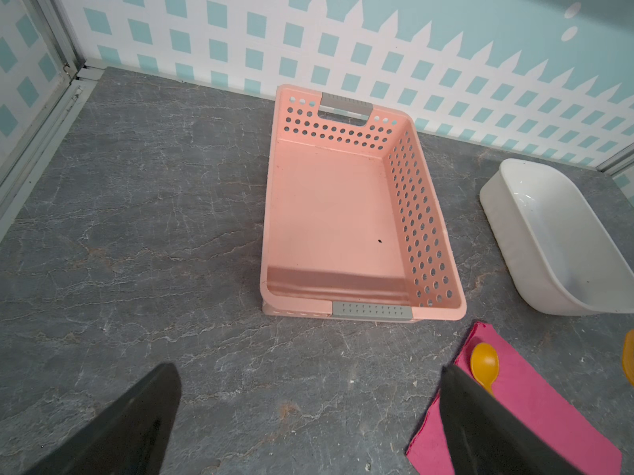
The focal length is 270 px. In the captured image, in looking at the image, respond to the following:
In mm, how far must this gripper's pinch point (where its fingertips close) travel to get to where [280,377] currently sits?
205

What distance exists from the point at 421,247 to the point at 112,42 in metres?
0.570

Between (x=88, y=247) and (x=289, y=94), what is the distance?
0.997ft

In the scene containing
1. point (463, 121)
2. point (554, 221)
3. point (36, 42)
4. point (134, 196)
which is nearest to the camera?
point (134, 196)

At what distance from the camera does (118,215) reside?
0.306m

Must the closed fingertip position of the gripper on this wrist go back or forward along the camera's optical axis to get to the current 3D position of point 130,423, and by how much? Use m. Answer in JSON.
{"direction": "back", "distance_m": 0.025}

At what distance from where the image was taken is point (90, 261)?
0.277m

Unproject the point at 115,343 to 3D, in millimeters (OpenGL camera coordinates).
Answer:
(-194, -95, -251)

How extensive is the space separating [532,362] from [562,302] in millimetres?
84

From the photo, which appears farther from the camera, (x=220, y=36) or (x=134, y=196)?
(x=220, y=36)

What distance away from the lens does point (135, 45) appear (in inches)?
16.57

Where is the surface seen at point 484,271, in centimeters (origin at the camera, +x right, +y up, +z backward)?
(25.8, -4.8, -42.1)

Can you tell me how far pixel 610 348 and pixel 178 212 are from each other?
646 mm

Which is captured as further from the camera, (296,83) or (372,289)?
(296,83)

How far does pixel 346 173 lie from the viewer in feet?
1.420

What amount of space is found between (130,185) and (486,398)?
39.3 cm

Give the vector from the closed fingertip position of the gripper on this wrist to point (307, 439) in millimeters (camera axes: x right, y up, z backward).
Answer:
(-6, -134, -165)

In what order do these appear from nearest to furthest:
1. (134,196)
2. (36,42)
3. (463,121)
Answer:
(134,196)
(36,42)
(463,121)

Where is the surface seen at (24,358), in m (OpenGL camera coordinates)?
(-0.260, -0.100, -0.229)

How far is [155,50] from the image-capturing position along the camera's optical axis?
1.411ft

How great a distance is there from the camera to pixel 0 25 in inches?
12.50

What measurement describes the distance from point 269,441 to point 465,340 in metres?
0.263

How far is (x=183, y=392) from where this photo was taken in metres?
0.250

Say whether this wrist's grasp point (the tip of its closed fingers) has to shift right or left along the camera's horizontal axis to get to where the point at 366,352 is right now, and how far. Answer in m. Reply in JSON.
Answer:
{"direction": "right", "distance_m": 0.062}

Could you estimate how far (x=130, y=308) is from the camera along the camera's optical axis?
0.268 m

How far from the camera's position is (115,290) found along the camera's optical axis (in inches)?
10.69

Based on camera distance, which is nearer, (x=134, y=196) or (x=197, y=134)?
(x=134, y=196)
